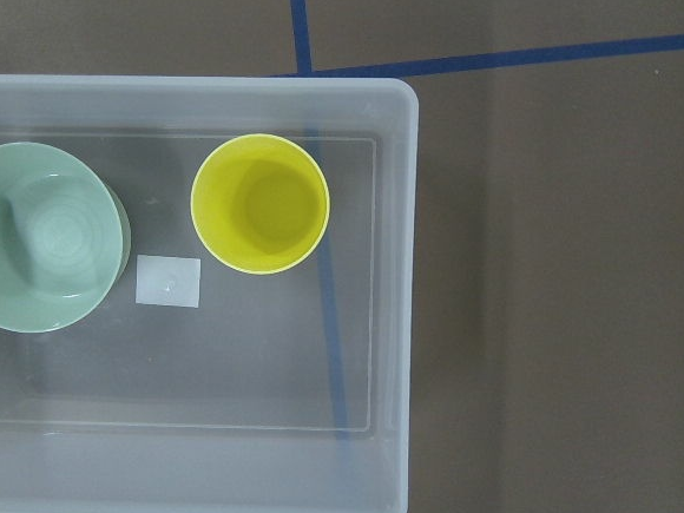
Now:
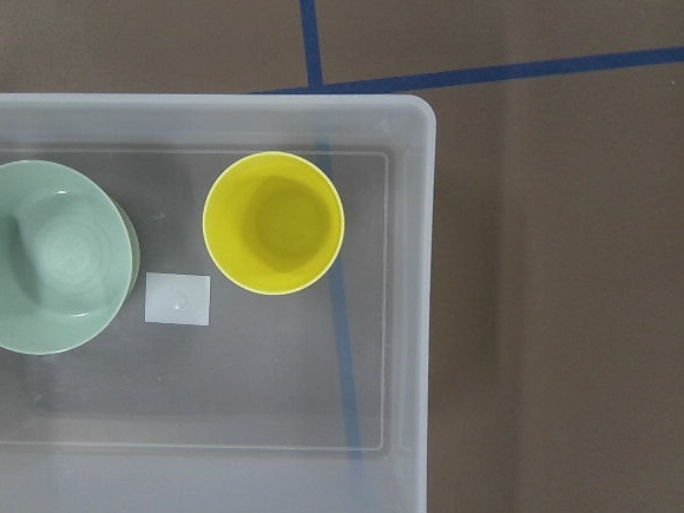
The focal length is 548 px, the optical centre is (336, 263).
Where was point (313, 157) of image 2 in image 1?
[301, 141]
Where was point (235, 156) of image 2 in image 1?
[224, 139]
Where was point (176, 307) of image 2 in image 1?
[167, 289]
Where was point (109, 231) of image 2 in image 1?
[100, 214]
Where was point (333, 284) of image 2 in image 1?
[321, 268]
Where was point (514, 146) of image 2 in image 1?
[500, 133]
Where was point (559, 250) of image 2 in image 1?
[543, 236]
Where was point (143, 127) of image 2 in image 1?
[134, 111]
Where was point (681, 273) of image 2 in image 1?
[662, 258]
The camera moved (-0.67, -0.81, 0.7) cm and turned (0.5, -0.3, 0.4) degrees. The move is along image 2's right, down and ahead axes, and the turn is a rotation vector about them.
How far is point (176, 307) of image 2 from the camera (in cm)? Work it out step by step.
In image 1: (167, 289)
Lens distortion: small
Corrected for the turn = (167, 289) rotated by (-0.5, 0.3, -0.4) degrees = (170, 295)
Parallax in y = 295 - 307 = -12 px
Pixels from centre = 295 - 263 = 32 px
Depth = (focal length * move down - pixels from centre * move ahead) / parallax = (548 * (-0.81) - 32 * 0.7) / (-12) = (-443.88 - 22.4) / (-12) = -466.28 / (-12) = 38.9 cm
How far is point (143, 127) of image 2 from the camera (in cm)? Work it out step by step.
In image 1: (134, 111)
Lens distortion: small
Corrected for the turn = (134, 111) rotated by (-0.5, 0.3, -0.4) degrees = (137, 118)
Parallax in y = 118 - 127 = -9 px, too small to triangulate
Depth ≈ 33.4 cm
